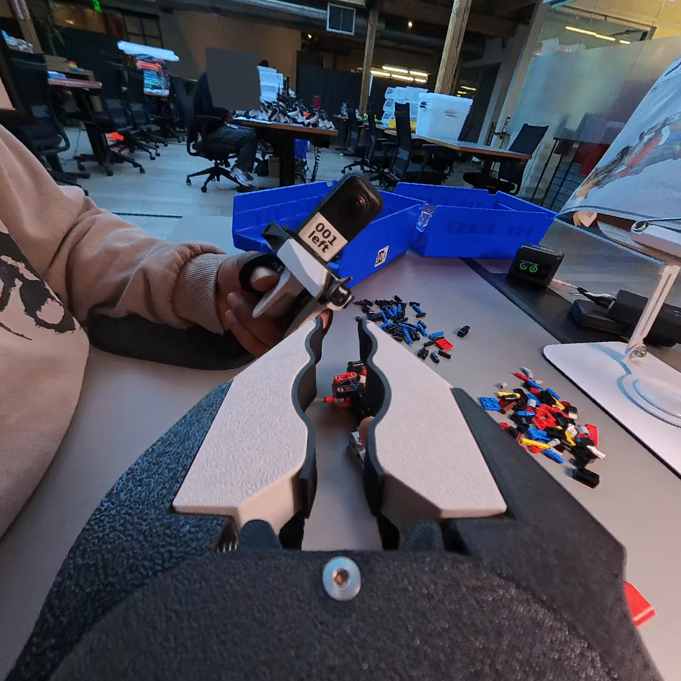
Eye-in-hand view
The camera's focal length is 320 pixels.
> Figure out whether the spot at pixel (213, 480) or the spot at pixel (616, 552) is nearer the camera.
spot at pixel (213, 480)
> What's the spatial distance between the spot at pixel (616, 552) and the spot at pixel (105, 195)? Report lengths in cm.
405.7
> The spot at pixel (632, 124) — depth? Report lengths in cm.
39.9
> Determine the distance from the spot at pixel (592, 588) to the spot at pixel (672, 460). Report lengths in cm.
35.5
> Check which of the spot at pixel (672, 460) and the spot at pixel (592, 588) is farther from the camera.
spot at pixel (672, 460)
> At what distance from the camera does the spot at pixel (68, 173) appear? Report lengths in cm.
331.7
